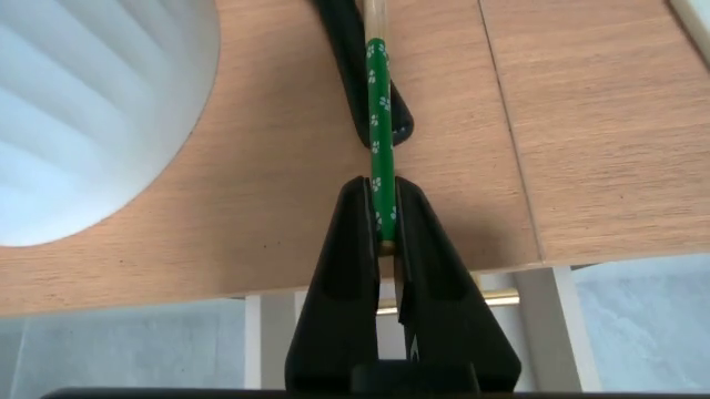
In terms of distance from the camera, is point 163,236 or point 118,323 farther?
point 118,323

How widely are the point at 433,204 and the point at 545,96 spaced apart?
6.6 cm

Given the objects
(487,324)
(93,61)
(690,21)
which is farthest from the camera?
(690,21)

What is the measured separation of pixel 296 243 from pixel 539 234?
89 millimetres

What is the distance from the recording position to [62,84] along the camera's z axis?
0.338 ft

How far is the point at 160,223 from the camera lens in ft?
0.479

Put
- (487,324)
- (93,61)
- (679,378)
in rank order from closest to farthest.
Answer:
1. (487,324)
2. (93,61)
3. (679,378)

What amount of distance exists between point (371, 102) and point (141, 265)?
10.8 cm

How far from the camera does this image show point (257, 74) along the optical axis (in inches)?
6.50

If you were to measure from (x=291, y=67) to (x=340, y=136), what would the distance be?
0.043 m

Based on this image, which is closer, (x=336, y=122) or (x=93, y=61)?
(x=93, y=61)

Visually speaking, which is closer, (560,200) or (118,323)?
(560,200)

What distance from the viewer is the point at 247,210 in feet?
0.474

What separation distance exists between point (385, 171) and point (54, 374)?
1184mm

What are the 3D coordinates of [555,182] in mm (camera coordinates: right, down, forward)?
(75, -6, 137)

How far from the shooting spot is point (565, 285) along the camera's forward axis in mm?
379

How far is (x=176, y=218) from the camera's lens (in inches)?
5.75

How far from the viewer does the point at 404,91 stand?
0.509 ft

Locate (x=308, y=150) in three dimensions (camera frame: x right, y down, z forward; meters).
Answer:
(-0.019, -0.019, 0.150)

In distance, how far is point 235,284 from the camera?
13.6cm

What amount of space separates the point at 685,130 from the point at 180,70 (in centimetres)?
19.5

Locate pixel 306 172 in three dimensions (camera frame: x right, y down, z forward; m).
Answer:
(-0.019, -0.010, 0.147)

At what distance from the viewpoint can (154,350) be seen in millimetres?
898
